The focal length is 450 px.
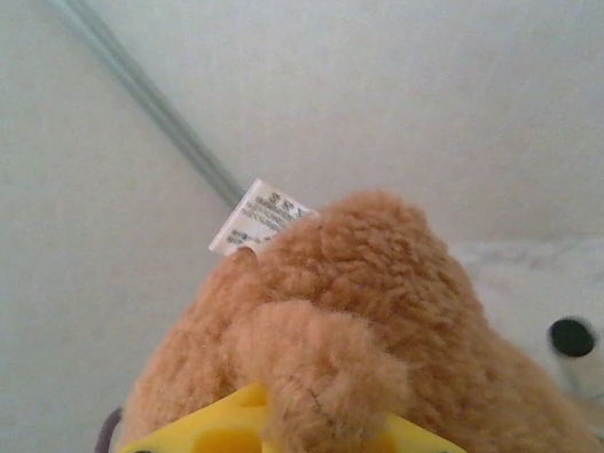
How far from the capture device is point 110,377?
74.6 cm

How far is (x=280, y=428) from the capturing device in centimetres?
6.5

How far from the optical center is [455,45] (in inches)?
21.01

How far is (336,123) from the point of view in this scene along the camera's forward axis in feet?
2.302

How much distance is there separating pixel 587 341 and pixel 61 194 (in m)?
0.742

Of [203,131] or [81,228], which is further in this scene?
[203,131]

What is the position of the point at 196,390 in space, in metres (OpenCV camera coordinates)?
(-0.023, 0.036, 0.098)

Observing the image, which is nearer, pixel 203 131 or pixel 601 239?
pixel 601 239

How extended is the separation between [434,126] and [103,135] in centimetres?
54.5

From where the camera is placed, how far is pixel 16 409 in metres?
0.634

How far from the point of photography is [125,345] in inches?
30.33

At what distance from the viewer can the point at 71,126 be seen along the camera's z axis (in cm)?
73.0

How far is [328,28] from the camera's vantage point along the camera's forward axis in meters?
0.582

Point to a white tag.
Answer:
[260, 218]

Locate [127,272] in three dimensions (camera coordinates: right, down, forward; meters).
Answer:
(-0.307, 0.081, 0.786)

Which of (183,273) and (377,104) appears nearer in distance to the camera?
(377,104)

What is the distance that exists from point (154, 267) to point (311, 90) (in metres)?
0.428

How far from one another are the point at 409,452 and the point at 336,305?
0.044 meters

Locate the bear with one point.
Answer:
[408,321]
